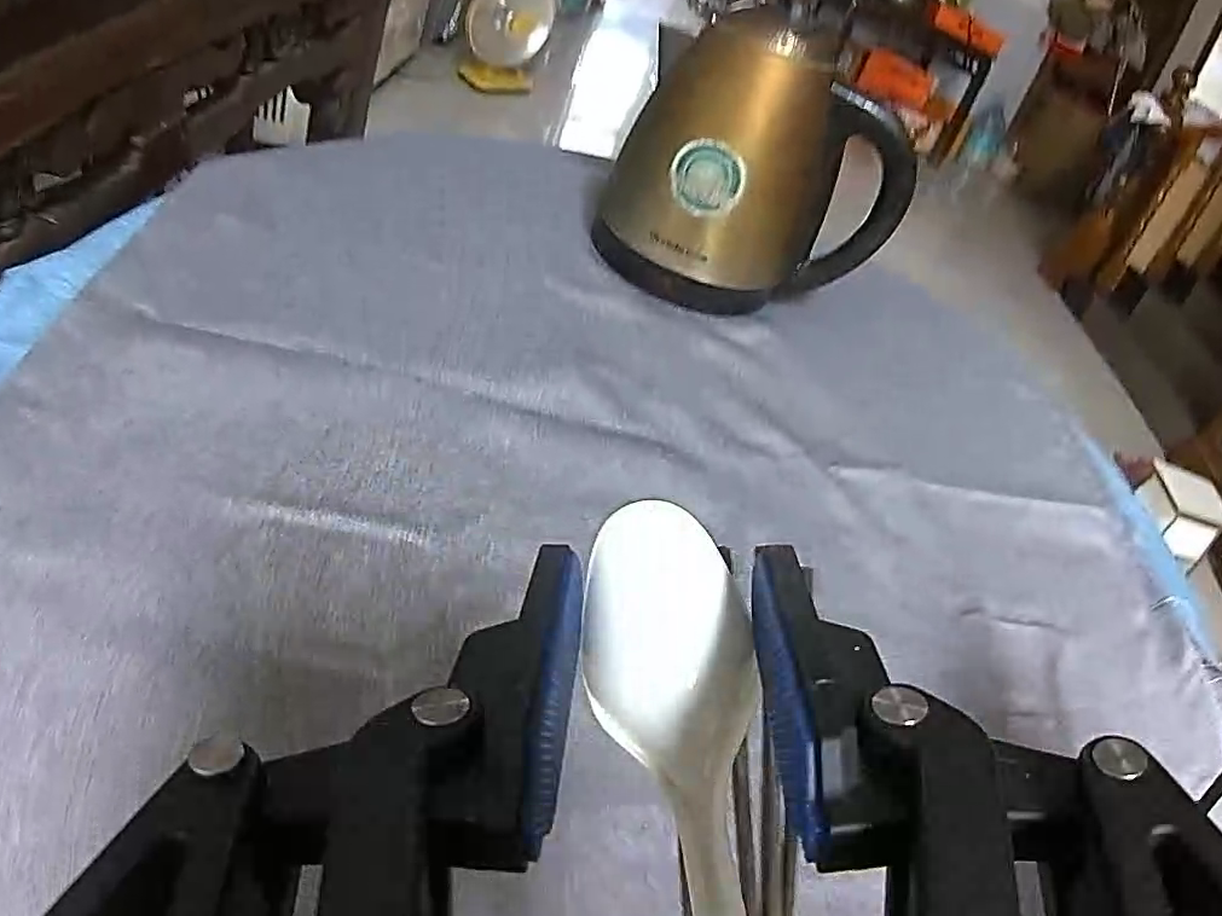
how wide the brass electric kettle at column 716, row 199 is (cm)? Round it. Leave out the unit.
21
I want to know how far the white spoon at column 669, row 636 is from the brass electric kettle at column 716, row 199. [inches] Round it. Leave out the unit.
16
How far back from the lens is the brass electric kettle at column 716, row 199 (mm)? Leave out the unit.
495
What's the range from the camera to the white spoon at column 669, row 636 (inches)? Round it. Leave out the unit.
5
